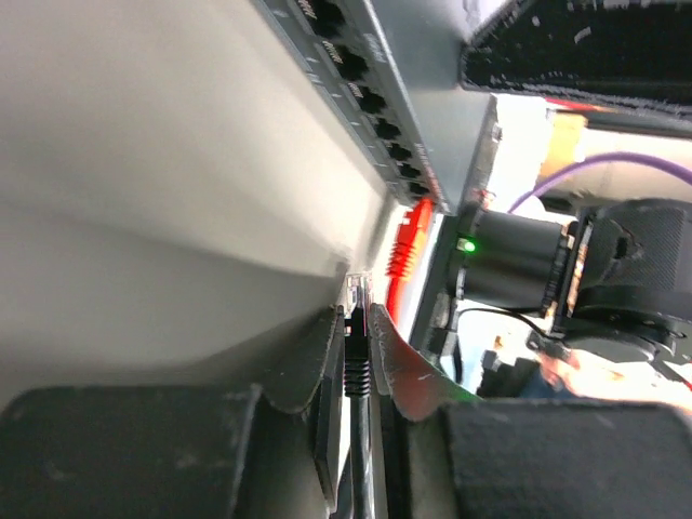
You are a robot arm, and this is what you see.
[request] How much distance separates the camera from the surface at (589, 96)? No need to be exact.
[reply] ~0.12 m
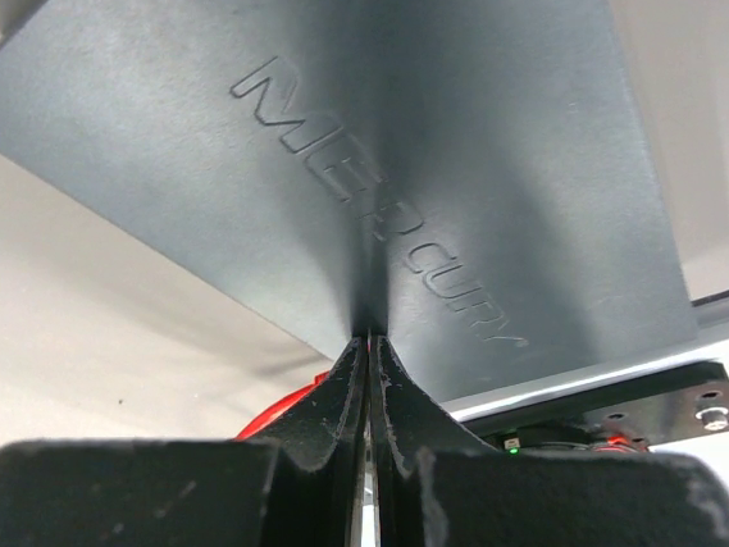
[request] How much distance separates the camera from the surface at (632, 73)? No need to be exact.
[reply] ~0.10 m
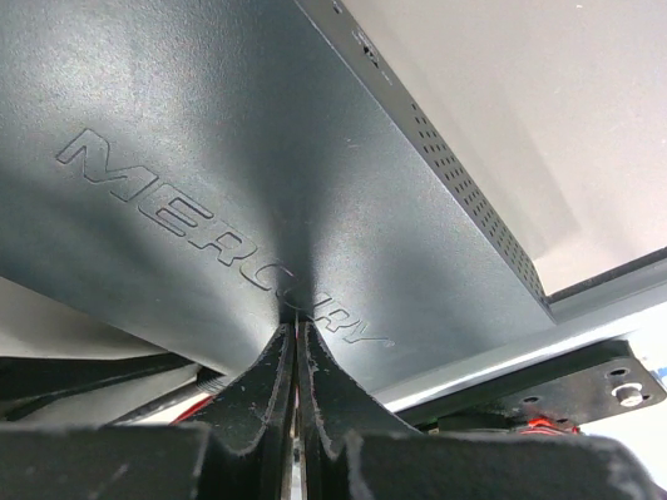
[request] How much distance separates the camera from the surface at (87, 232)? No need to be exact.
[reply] ~0.11 m
